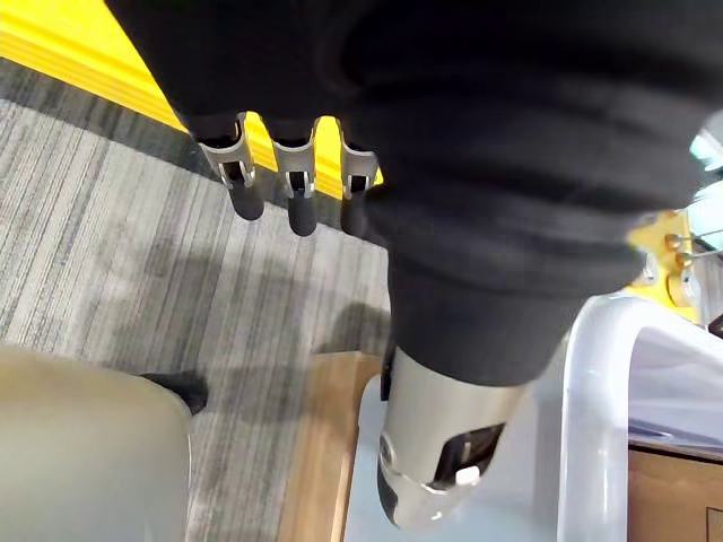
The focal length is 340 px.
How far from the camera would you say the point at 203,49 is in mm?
69

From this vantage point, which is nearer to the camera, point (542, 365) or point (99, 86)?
point (542, 365)

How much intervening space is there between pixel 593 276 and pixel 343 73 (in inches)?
2.40

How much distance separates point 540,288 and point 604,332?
0.667ft

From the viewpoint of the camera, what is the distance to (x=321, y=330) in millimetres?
640

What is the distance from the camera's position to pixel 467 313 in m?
0.076

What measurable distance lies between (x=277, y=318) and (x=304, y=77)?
1.862 feet

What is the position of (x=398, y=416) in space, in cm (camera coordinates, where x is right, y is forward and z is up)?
(0.9, 10.3, -4.0)

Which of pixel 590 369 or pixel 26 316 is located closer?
pixel 590 369

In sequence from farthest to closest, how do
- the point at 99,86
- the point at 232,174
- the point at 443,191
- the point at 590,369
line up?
1. the point at 99,86
2. the point at 590,369
3. the point at 232,174
4. the point at 443,191

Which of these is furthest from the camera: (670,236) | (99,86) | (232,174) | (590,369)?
(670,236)

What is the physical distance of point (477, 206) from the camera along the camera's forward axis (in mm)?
62

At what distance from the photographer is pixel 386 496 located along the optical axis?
11.9 cm

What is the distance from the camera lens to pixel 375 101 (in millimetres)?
63

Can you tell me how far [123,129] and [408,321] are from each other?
675 millimetres

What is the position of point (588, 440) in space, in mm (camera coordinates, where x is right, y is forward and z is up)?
(137, 214, -99)

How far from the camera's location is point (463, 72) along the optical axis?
0.051 m

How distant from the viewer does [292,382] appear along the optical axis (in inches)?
23.55

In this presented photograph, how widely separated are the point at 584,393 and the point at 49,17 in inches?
24.66

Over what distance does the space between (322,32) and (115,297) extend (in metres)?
0.585

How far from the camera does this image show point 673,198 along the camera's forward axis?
0.060 m

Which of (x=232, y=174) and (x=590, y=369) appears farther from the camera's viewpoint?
(x=590, y=369)

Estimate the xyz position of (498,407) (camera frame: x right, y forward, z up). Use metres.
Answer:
(0.033, 0.088, -0.032)
